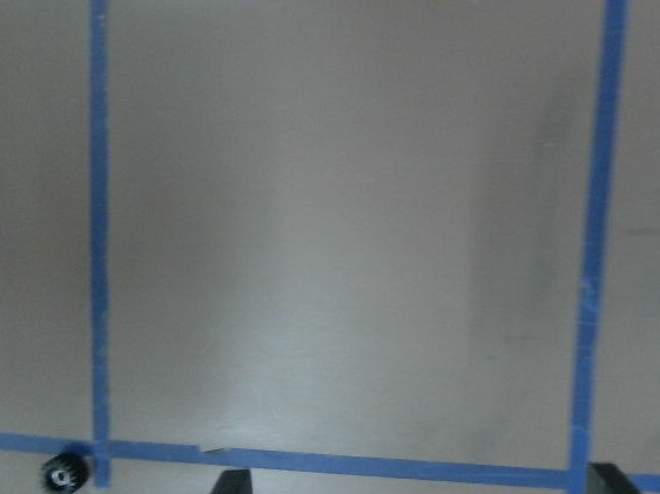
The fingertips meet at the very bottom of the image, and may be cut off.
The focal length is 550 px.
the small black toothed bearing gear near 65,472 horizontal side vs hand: left
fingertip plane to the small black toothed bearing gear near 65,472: 12.3 cm
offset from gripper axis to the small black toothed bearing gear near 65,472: left: 17.7 cm; down: 5.8 cm
